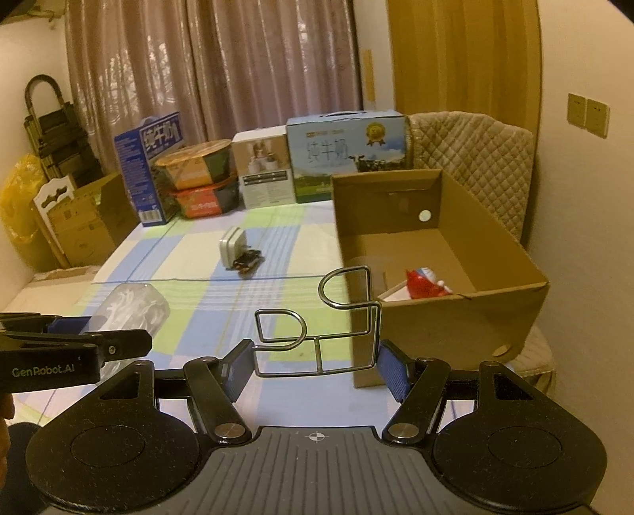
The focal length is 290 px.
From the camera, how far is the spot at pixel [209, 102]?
Maybe 133.8 cm.
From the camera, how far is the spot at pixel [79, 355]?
Maybe 10.2 cm.
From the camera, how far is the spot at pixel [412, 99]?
Maybe 68.6 cm.
